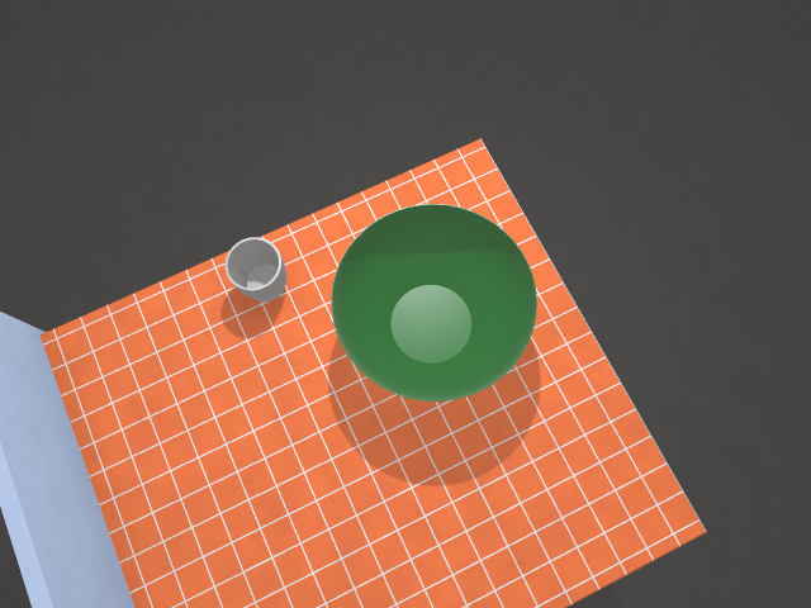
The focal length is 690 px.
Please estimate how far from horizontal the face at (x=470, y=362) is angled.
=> 52°
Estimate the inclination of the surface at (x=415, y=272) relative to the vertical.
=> 41°
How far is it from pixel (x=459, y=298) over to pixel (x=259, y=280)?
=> 29.0 centimetres
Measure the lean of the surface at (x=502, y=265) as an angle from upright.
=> 26°
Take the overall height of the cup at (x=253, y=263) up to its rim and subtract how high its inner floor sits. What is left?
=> 8.0 centimetres
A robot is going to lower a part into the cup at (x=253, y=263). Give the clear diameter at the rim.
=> 6.9 centimetres
